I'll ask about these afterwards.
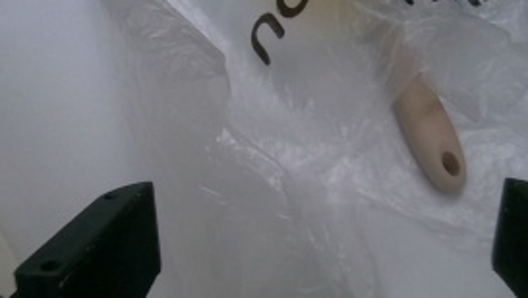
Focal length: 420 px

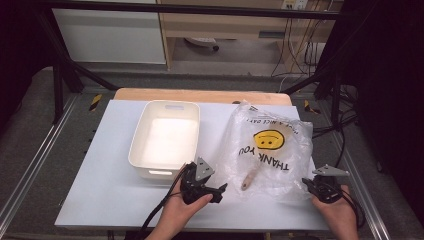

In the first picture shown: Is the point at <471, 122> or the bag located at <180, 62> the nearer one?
The point at <471, 122>
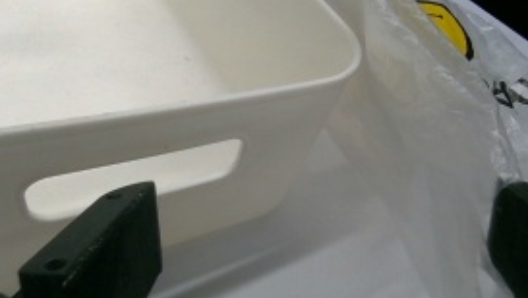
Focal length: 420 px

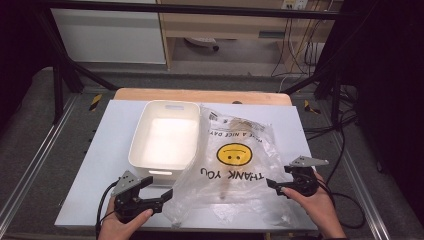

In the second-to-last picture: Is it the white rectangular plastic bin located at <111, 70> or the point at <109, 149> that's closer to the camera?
The point at <109, 149>
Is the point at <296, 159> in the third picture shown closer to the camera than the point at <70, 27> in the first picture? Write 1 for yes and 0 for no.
1
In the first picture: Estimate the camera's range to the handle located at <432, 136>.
211 mm
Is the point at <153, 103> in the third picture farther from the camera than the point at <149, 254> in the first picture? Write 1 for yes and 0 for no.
1
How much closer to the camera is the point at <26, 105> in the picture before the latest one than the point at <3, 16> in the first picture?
59 mm
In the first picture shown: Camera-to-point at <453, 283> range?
166 mm
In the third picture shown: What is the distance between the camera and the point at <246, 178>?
174 mm
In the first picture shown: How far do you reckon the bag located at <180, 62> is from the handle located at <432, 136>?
149 mm
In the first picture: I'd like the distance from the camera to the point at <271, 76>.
248 mm
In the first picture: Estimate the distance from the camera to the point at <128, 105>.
237 mm
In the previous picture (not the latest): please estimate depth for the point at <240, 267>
197 mm
